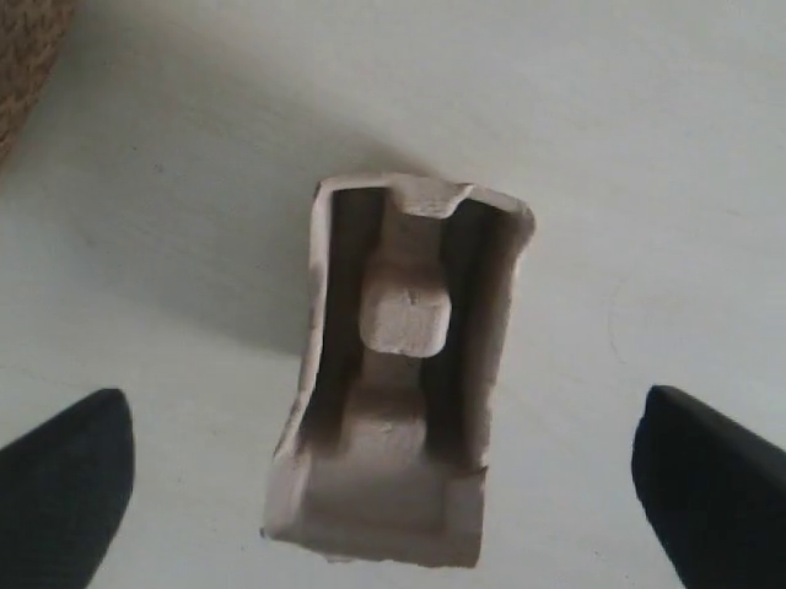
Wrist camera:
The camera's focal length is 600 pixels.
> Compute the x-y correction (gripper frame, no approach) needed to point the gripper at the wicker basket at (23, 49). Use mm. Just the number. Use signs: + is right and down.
-99, -70
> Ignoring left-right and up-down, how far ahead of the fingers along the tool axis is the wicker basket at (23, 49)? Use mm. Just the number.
76
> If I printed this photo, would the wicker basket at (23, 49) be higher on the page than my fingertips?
yes
